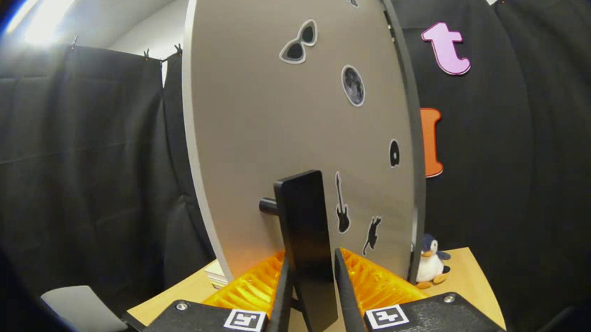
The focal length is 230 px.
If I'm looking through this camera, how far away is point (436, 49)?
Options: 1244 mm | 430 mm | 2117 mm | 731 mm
731 mm
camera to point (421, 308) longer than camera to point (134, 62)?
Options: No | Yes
No
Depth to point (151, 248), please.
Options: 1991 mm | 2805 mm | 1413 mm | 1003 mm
1003 mm
